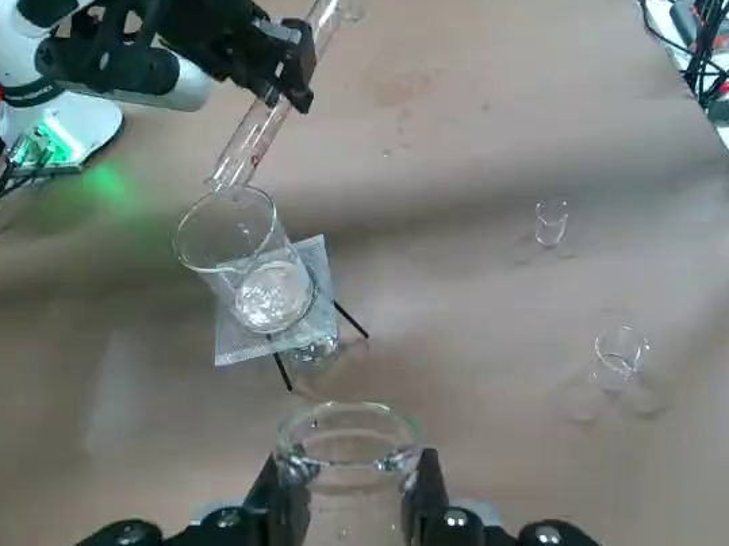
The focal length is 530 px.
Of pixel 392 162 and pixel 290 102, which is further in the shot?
pixel 392 162

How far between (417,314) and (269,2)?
83.2 cm

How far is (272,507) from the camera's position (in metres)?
0.115

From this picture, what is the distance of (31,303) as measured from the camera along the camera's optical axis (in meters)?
0.803

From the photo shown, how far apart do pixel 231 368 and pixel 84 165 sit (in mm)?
544

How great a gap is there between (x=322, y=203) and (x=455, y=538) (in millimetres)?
701

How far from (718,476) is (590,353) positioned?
0.164m

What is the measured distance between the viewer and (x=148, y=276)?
77.8 cm

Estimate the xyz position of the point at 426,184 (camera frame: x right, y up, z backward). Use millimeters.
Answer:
(90, 127, -752)

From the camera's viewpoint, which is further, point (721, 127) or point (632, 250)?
point (721, 127)

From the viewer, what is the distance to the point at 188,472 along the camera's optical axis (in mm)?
600

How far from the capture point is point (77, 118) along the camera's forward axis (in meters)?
0.918

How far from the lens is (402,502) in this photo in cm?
12.5

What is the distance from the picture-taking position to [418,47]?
36.47 inches

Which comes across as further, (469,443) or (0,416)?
(0,416)

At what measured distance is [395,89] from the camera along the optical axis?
87.9 cm

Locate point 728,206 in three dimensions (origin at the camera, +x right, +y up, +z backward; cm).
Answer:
(44.7, 8.3, -62.4)
